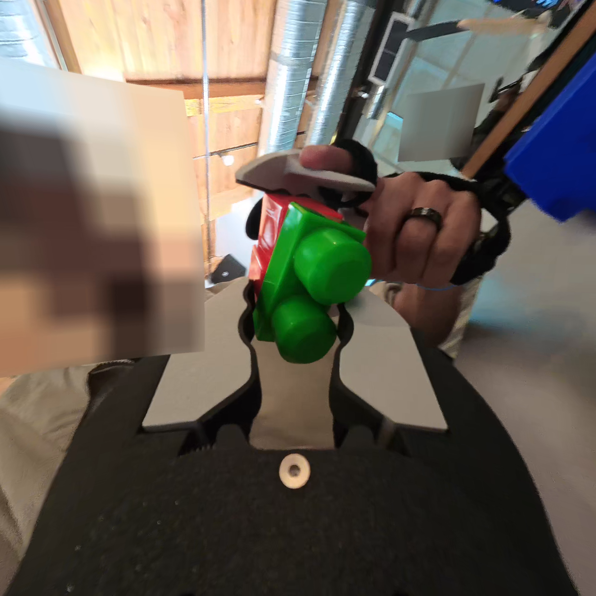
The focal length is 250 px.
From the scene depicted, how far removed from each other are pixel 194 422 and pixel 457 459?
2.40 inches

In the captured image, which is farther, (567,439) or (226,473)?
(567,439)

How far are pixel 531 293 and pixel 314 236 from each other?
0.285 meters

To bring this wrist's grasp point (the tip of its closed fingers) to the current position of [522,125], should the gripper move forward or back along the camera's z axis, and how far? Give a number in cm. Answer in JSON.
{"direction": "forward", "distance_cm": 38.9}

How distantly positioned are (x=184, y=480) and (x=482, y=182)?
903 millimetres

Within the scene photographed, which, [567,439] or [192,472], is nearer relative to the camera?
[192,472]

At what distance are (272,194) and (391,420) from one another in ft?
0.387

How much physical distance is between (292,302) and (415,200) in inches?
4.70

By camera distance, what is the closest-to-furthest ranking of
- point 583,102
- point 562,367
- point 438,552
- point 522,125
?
point 438,552 → point 562,367 → point 583,102 → point 522,125

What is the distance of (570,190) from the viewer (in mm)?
227

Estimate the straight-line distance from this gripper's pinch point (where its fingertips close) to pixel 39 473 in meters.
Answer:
0.306

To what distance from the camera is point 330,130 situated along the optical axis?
3.450 m

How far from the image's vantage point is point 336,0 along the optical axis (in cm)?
266.9

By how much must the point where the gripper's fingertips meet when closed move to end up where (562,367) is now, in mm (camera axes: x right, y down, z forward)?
(170, 54, 17)

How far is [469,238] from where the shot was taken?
153mm

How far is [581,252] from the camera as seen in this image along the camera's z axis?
234 mm

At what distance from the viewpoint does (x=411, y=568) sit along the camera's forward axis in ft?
0.125

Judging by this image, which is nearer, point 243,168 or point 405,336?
point 405,336

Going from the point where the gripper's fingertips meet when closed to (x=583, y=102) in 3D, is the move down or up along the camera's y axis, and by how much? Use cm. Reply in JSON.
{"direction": "up", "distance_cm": 14.6}

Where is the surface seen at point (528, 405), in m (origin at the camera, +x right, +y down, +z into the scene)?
(0.149, 0.069, 0.162)

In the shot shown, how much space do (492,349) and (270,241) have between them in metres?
0.250

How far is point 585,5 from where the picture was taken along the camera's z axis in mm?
418

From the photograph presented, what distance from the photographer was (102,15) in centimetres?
167.5

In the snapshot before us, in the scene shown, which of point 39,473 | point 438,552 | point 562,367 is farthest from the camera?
point 39,473

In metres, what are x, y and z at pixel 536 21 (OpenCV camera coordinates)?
(0.696, -0.806, 0.730)

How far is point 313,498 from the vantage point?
0.150 feet

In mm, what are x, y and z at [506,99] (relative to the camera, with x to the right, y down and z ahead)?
(457, -433, 547)
